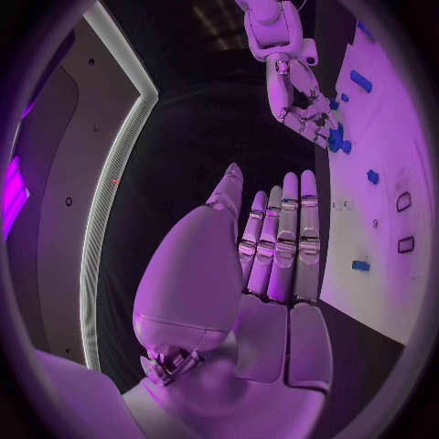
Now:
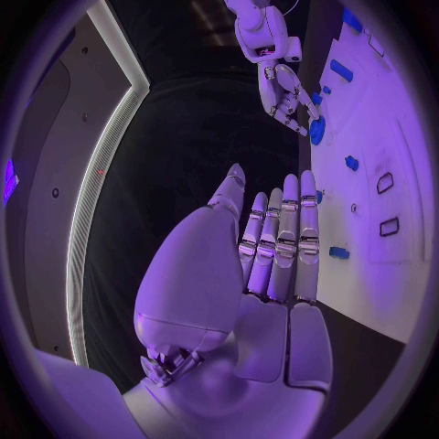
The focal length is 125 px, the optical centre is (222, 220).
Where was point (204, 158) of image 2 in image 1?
[218, 165]
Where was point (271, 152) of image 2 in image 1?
[285, 156]
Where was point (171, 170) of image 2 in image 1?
[185, 178]
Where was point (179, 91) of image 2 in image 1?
[188, 98]
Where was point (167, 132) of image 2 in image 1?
[179, 139]
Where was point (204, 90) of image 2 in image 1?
[213, 95]
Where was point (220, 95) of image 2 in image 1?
[231, 100]
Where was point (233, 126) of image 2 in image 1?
[246, 131]
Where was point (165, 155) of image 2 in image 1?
[177, 162]
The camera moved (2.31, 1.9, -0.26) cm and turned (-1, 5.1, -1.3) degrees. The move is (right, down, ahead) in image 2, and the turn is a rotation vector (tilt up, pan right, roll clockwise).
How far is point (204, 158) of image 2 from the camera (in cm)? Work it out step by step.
In image 1: (218, 165)
Lens distortion: too large to triangulate
Depth ≈ 62.7 cm
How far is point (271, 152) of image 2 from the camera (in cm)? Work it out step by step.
In image 1: (285, 156)
Lens distortion: too large to triangulate
Depth ≈ 56.5 cm
